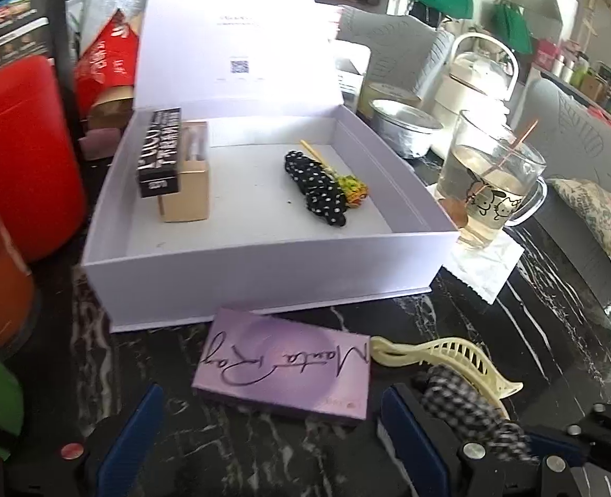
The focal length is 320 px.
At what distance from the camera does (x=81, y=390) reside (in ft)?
0.443

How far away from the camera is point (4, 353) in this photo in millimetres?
127

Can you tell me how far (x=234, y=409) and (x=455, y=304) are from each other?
177mm

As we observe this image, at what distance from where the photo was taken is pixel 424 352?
173 mm

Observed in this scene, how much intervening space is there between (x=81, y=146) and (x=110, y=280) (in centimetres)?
25.0

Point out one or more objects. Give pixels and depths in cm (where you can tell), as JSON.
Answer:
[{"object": "tan carton", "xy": [188, 189], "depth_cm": 22.0}, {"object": "red canister", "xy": [10, 147]}, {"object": "black carton", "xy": [159, 153], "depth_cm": 18.9}, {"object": "purple box", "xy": [285, 362], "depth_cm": 15.6}, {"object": "open white box", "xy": [272, 268], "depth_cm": 16.8}, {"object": "dotted hair tie", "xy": [319, 189]}]

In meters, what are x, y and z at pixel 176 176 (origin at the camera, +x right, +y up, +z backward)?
(-0.077, 0.046, -0.181)

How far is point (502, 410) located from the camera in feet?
0.482

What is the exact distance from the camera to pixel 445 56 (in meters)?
0.522

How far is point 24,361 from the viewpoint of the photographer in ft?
0.442

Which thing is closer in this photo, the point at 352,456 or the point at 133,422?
the point at 133,422

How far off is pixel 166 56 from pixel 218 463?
0.375 metres

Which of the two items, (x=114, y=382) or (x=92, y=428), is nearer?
(x=92, y=428)

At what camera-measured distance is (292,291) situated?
187 millimetres

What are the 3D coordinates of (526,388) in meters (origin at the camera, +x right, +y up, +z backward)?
(0.170, -0.094, -0.181)

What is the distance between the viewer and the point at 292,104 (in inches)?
12.80

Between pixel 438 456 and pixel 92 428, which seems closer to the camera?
pixel 438 456

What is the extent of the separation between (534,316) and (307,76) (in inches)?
13.26
